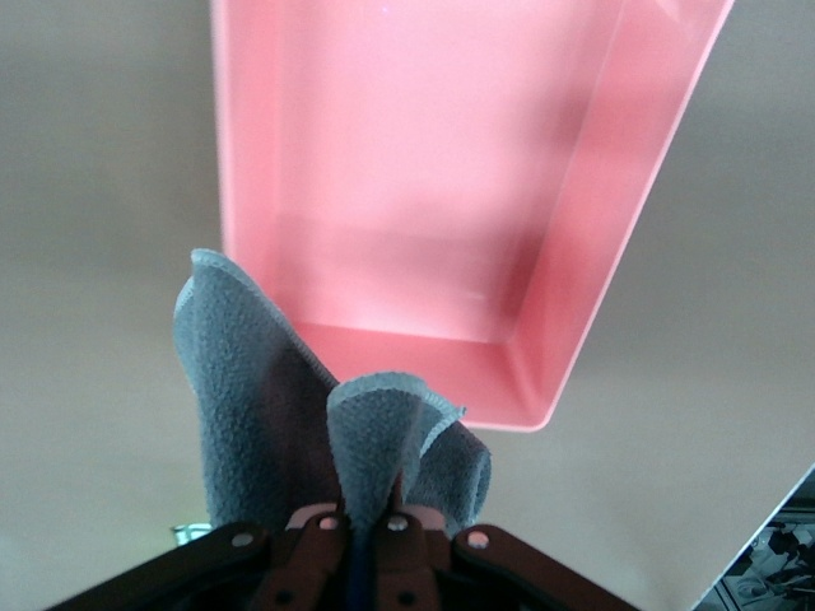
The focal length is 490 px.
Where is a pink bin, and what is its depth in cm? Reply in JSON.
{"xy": [439, 164], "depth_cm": 37.3}
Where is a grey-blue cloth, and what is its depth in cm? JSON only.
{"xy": [293, 438], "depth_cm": 16.4}
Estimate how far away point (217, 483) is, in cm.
15.1
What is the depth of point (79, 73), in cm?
33.1
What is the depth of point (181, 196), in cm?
38.0
